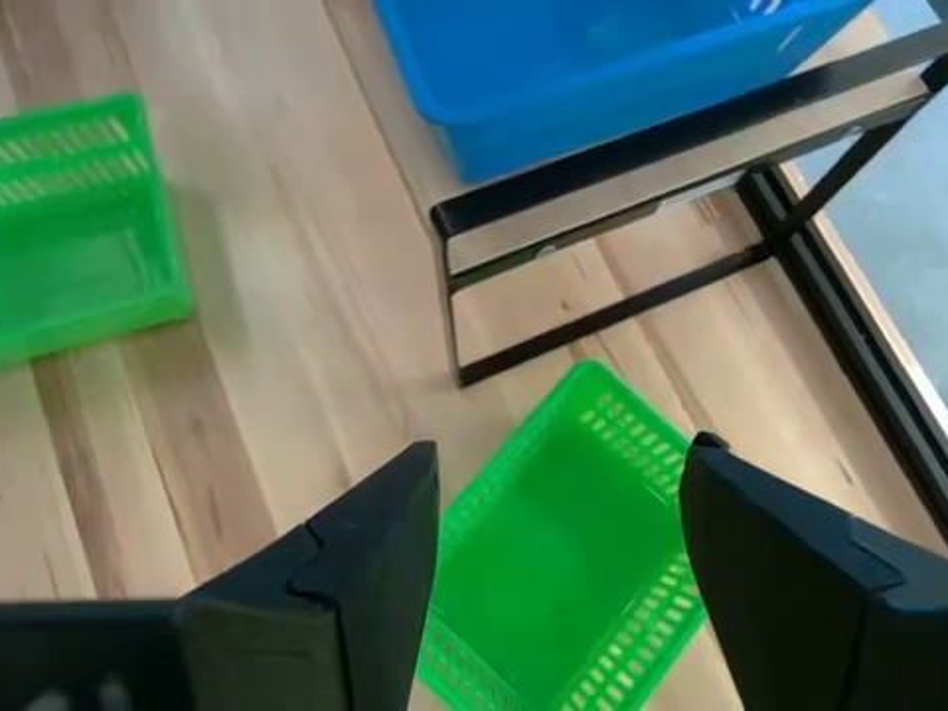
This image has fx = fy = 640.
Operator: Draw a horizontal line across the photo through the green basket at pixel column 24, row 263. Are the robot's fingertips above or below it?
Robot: Below.
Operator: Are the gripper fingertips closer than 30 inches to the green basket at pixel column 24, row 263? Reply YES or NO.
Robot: YES.
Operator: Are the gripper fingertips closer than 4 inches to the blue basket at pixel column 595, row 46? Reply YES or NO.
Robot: NO.
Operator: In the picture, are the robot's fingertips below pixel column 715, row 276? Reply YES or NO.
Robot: YES.
